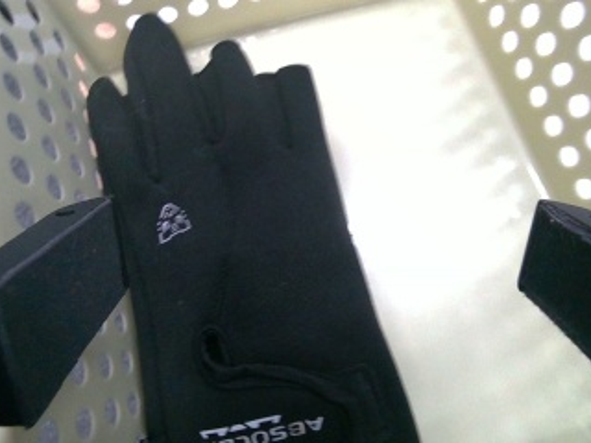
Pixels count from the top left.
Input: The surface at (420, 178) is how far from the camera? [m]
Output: 0.184 m
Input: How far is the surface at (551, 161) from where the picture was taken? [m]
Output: 0.177 m
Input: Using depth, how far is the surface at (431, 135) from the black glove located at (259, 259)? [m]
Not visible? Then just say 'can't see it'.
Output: 0.106 m
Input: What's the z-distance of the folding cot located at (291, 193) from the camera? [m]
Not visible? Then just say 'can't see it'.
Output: can't see it
